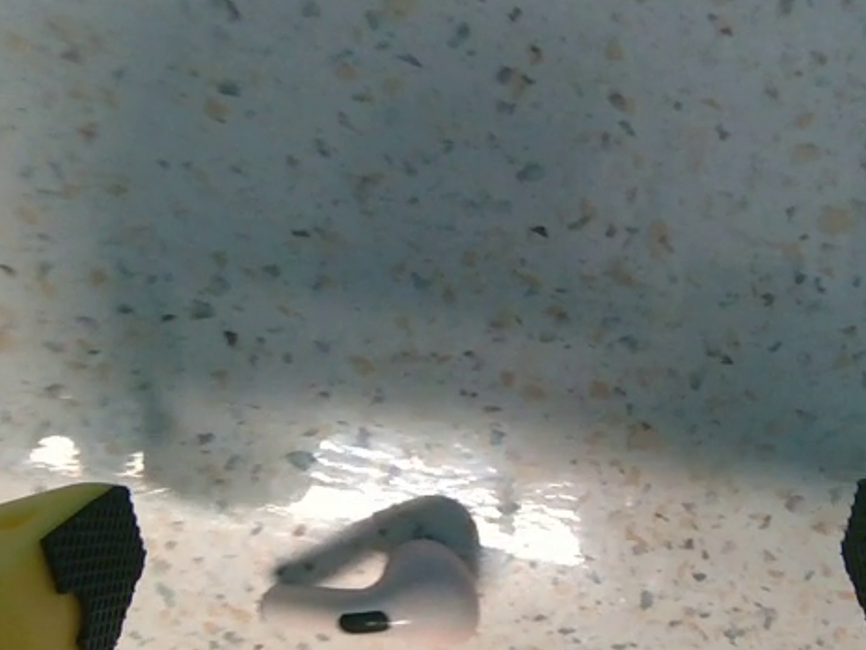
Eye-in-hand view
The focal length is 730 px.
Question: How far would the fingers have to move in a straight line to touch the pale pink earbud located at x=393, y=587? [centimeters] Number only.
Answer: 2.2

